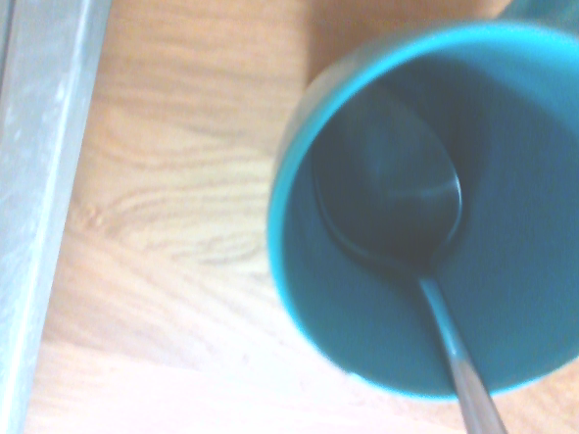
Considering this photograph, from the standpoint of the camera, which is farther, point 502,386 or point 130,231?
point 130,231

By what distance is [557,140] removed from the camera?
0.146 meters

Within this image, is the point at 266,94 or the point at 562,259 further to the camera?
the point at 266,94

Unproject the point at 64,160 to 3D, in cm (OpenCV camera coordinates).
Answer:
(-7.5, -1.9, 20.0)

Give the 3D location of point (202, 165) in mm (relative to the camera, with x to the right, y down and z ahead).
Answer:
(-31, -18, 209)

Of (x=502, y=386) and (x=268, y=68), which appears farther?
(x=268, y=68)

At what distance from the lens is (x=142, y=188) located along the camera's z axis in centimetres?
21.1

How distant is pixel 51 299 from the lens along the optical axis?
227 millimetres

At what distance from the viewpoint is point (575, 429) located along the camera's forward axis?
0.264 m

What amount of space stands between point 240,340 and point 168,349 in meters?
0.029

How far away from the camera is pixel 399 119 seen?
192 millimetres

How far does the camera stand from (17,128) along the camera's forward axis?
19.2 cm

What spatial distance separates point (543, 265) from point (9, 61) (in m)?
0.165

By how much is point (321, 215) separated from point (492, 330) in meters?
0.071

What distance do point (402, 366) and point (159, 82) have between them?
121 mm

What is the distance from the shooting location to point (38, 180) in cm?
19.9

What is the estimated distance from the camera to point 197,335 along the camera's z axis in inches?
9.32

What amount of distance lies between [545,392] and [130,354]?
6.88 inches

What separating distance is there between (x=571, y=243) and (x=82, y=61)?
0.495 ft

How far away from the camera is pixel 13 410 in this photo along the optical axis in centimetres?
23.5

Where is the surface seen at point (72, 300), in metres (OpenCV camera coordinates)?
(-0.082, 0.032, 0.228)
